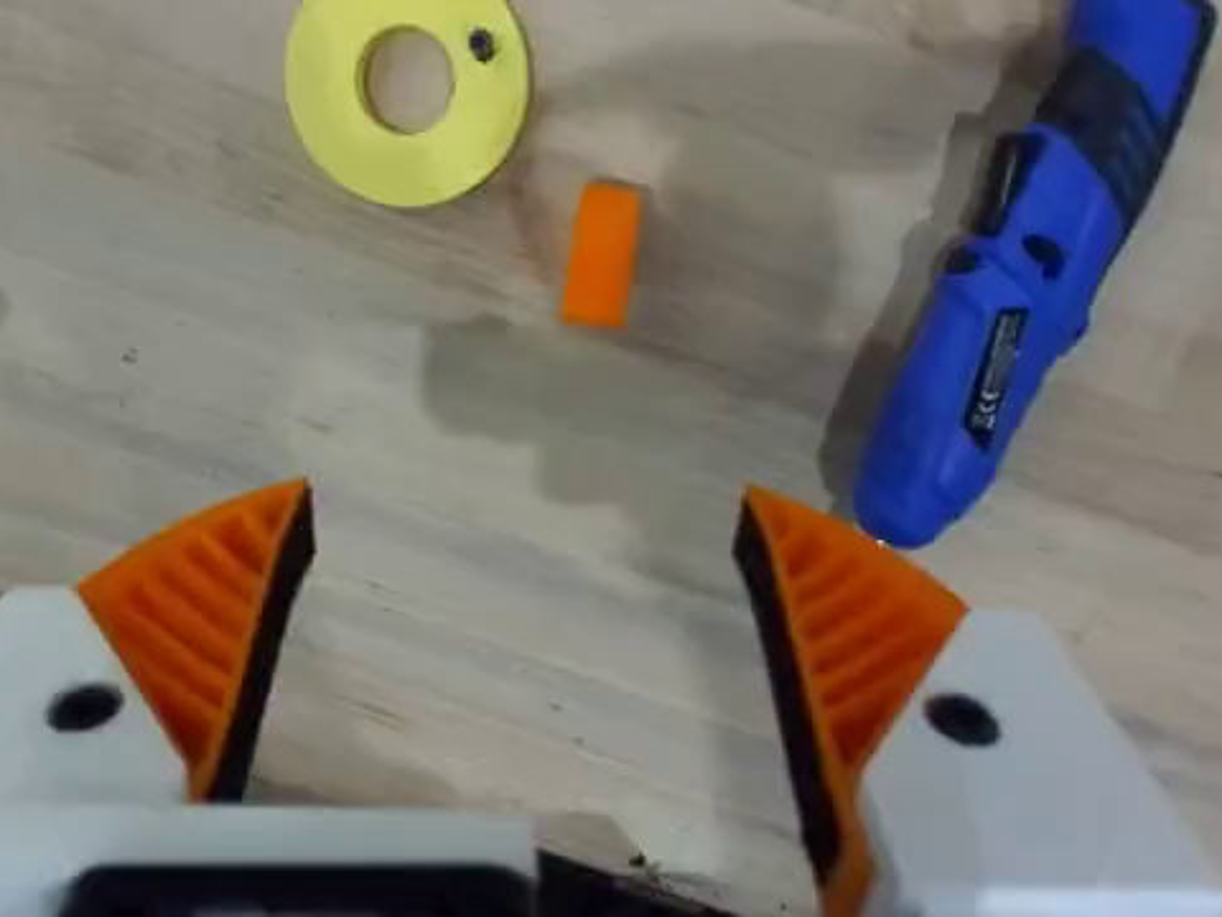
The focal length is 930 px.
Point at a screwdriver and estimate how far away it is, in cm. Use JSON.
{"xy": [1014, 294], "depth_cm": 31.7}
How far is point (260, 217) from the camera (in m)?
0.372
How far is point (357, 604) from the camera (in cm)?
42.2
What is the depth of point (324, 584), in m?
0.421
